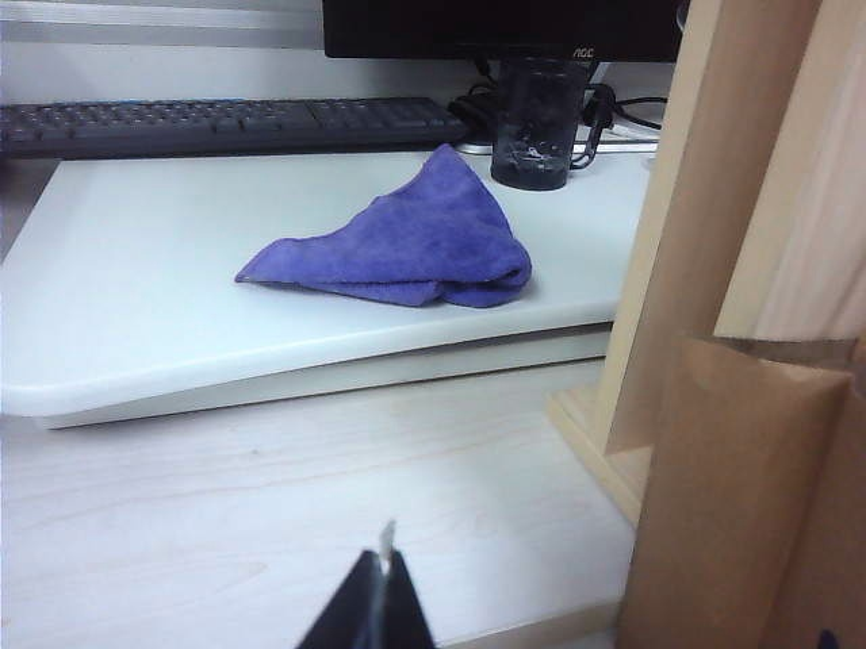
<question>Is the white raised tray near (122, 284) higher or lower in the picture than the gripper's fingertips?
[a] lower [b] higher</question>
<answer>b</answer>
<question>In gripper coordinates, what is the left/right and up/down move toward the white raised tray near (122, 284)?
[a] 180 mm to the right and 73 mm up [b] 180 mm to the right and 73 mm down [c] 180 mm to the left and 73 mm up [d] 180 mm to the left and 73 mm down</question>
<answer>d</answer>
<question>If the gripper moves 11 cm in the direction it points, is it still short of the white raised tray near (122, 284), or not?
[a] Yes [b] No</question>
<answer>a</answer>
